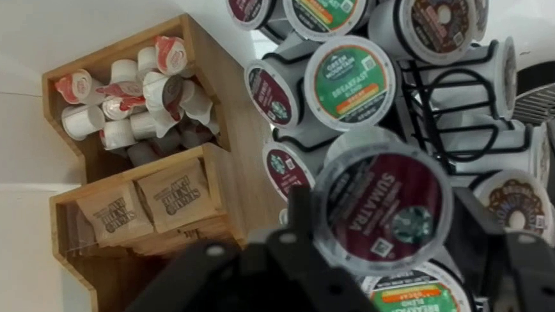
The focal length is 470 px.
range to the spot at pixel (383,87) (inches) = 9.5
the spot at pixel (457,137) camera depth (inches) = 10.3
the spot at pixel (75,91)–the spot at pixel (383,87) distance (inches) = 13.6
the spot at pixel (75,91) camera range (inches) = 18.6
